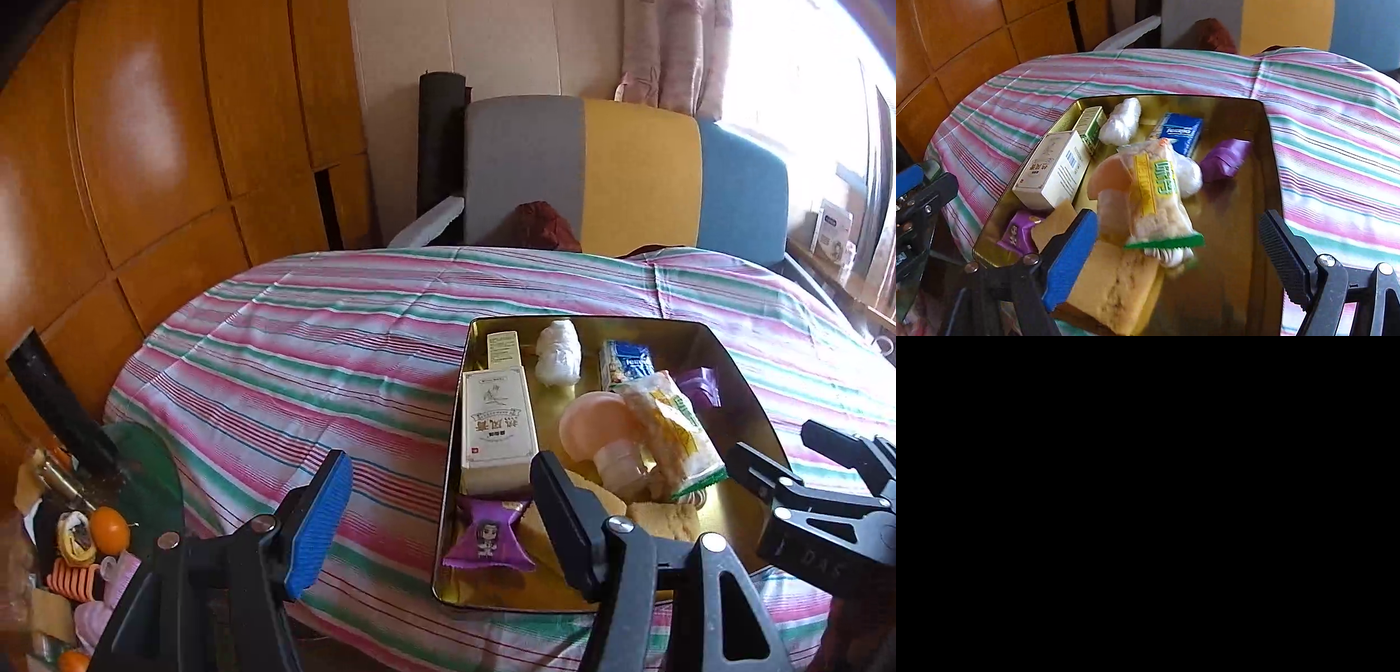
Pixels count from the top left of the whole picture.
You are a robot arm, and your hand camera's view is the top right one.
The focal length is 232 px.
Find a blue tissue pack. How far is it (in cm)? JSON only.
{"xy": [1181, 131], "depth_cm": 27.8}
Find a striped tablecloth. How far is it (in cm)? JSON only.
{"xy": [1368, 155], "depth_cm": 27.5}
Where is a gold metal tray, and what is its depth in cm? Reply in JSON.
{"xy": [1270, 185], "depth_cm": 21.0}
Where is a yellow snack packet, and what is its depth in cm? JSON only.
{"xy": [1156, 189], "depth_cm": 18.3}
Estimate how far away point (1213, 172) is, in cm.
23.2
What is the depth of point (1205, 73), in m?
0.451
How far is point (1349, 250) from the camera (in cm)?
18.0
